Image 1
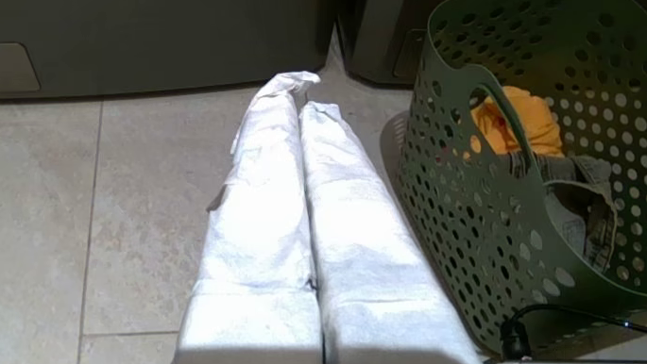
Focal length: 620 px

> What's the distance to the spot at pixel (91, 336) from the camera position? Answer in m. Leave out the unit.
0.774
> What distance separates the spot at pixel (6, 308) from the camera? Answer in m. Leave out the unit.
0.772
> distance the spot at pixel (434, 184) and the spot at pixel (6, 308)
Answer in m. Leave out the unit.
0.575
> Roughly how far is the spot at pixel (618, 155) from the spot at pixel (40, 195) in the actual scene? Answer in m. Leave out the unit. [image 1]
0.788
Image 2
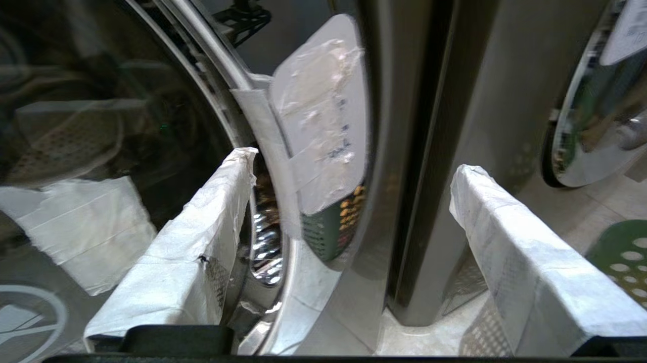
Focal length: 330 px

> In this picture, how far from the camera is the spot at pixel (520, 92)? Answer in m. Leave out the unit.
0.261
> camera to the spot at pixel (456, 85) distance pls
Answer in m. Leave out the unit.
0.243
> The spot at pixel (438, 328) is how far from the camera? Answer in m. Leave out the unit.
0.639
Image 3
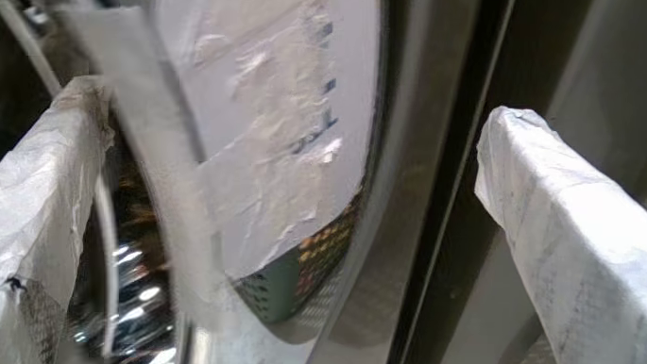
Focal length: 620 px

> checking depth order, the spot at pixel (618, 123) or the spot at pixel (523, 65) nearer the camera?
spot at pixel (523, 65)
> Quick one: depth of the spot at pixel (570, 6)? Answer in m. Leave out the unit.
0.226
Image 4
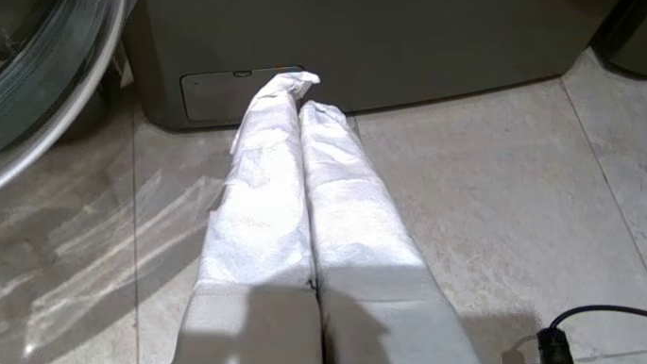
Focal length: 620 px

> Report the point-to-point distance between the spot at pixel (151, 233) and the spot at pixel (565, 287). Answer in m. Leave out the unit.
0.549
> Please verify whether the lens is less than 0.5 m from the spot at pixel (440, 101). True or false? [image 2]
true
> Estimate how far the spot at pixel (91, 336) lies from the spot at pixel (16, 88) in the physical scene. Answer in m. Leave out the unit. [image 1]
0.401
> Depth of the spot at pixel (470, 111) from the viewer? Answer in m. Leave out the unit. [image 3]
0.261
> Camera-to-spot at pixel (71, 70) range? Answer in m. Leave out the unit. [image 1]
0.878
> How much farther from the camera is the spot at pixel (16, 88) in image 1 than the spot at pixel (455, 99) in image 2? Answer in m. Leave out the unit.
0.639
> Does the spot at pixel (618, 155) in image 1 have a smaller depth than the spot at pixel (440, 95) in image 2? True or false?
false
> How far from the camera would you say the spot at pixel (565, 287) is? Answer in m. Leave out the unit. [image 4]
0.856
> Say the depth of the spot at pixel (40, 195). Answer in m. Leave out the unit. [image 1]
0.860
